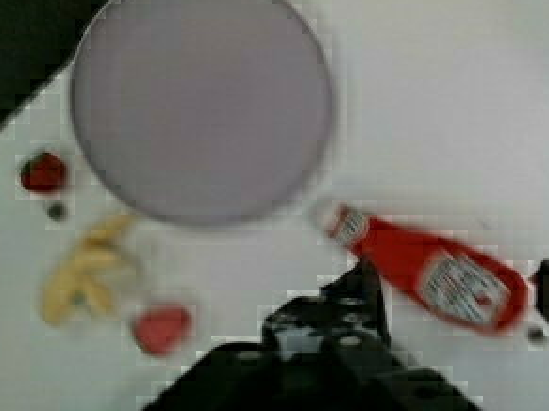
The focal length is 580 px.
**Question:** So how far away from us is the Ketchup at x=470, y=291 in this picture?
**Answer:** About 519 mm

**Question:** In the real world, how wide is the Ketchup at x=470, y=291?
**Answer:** About 60 mm

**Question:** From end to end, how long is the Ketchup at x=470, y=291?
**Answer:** About 194 mm

